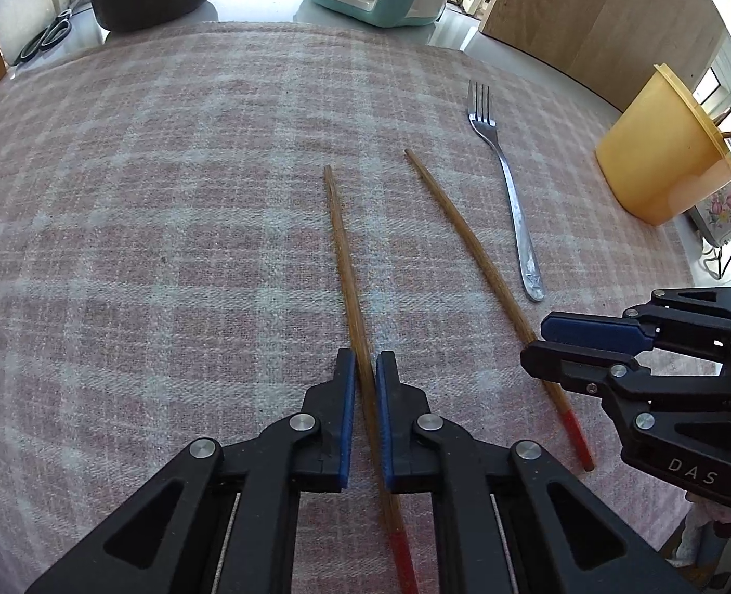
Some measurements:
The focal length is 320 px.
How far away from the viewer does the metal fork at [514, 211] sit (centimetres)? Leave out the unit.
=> 18.1
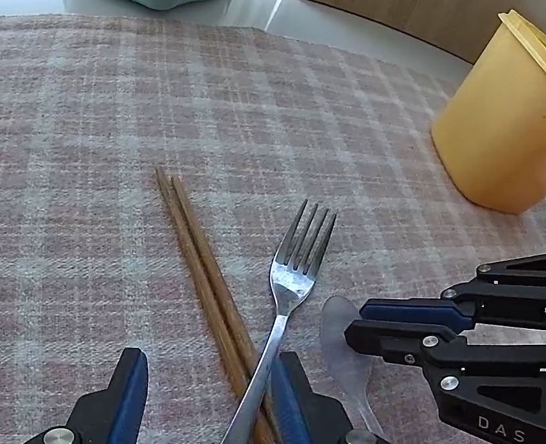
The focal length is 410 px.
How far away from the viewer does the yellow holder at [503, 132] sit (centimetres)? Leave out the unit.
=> 27.1
